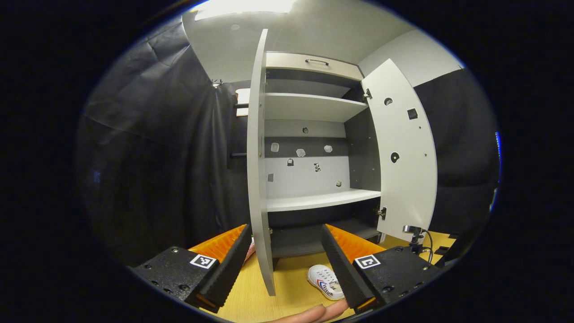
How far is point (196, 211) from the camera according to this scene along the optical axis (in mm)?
663

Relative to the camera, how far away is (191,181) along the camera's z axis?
0.684 meters

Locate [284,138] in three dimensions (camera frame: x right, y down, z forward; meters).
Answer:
(-0.009, -0.150, 0.762)

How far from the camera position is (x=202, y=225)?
68.0 centimetres

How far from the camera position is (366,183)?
0.613 m

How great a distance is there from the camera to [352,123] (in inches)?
28.19

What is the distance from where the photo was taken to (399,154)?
0.389 metres

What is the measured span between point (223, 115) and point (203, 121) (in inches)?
6.46

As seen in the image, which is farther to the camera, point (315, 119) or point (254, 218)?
point (315, 119)

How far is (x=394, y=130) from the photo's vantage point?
403 mm

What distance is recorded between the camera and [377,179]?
52.5 cm

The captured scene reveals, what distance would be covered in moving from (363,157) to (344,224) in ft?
1.329

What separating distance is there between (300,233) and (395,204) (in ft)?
1.405

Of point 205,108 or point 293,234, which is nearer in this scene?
point 293,234

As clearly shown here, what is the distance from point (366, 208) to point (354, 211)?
0.400 ft

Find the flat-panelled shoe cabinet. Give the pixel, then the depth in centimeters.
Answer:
[309, 148], 77.5 centimeters

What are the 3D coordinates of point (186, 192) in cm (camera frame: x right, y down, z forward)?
(-53.4, 17.8, 61.7)

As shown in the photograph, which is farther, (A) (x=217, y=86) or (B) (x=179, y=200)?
(A) (x=217, y=86)
